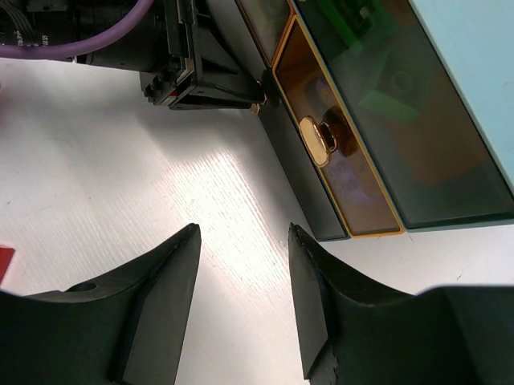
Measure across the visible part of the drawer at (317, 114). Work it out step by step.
Physical size ≈ 15.9 cm
Endpoints: (282, 44), (378, 233)
Apparent size = √((378 - 282)² + (233 - 44)²) = 212 px
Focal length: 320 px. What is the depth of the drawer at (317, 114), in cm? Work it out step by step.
Distance from the camera = focal length × physical size / apparent size = 320 × 15.9 / 212 = 24.0 cm
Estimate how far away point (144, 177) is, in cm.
32.3
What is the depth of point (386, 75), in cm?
15.2
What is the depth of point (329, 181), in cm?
26.0
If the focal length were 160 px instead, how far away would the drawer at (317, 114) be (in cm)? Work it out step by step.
Distance from the camera = focal length × physical size / apparent size = 160 × 15.9 / 212 = 12.0 cm
